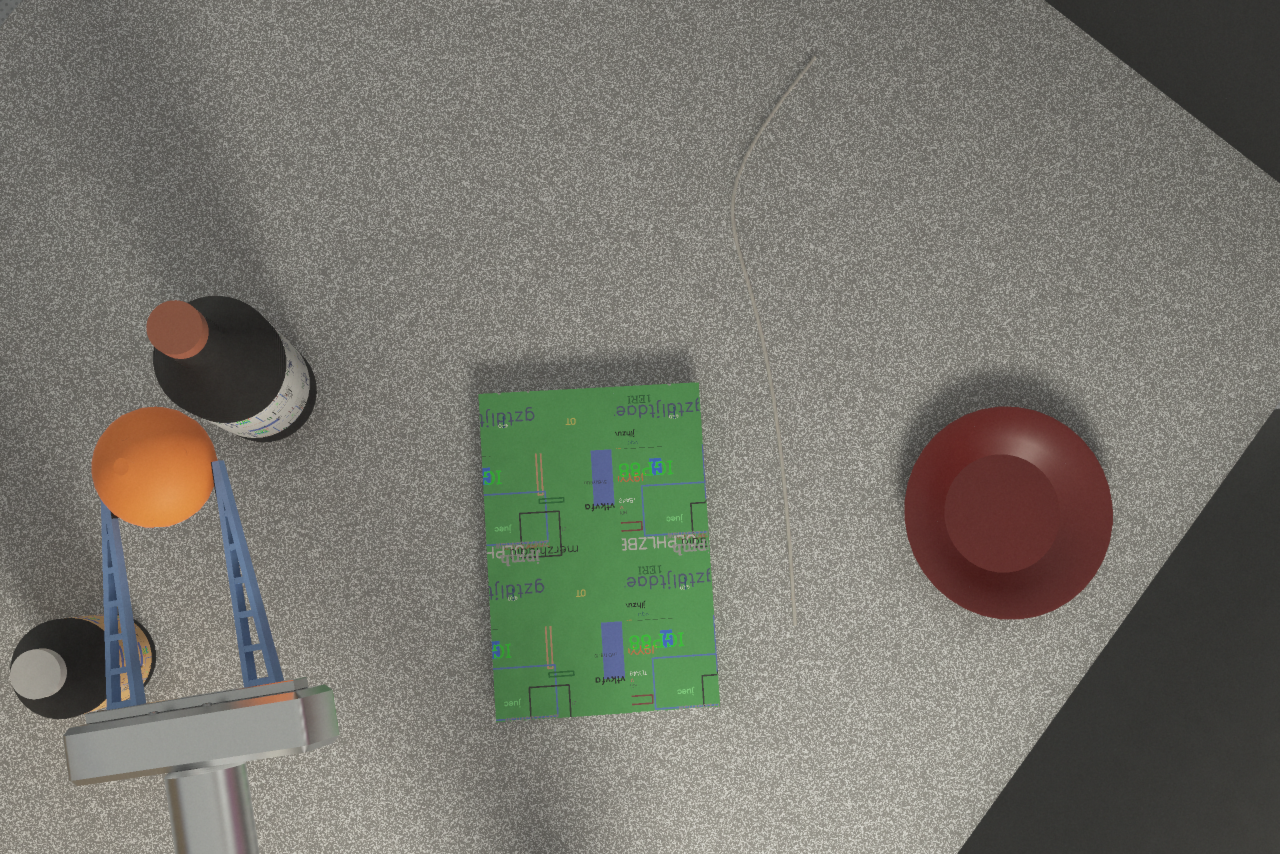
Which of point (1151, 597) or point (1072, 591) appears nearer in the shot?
point (1072, 591)

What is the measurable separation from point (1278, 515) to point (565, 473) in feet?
2.372

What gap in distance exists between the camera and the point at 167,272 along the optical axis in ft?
3.769

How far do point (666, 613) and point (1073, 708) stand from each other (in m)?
0.624

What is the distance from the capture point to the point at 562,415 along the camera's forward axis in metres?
1.143

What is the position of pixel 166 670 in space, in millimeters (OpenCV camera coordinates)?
(-342, 176, 1122)

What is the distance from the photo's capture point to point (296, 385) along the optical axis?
3.443 ft

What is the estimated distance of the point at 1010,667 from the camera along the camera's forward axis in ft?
3.837

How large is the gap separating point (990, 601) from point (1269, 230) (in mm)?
371

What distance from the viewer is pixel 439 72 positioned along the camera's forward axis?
117.8 cm

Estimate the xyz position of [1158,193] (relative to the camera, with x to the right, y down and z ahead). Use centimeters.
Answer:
(40.4, -18.2, 121.3)

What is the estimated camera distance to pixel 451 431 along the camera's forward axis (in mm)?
1154

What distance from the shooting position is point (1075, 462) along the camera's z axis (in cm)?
117.3

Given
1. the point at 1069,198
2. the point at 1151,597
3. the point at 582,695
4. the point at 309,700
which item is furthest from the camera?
the point at 1151,597

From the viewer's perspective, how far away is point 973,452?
3.856ft

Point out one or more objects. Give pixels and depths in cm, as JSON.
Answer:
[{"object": "book", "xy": [598, 551], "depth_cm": 113.6}, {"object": "bottle", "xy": [231, 367], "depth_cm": 92.2}]

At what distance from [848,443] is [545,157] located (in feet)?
1.034

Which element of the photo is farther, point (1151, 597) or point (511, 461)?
point (1151, 597)
